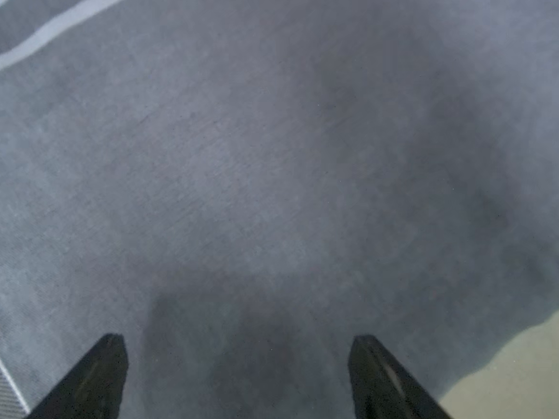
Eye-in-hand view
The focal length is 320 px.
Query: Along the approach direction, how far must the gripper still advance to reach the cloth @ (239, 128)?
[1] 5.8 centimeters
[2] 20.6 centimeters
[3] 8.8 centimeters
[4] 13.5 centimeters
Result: [1]
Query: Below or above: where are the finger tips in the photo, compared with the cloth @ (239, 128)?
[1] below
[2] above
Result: [1]
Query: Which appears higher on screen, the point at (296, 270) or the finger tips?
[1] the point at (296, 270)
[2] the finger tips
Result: [1]
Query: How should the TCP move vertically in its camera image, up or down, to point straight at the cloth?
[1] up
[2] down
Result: [1]
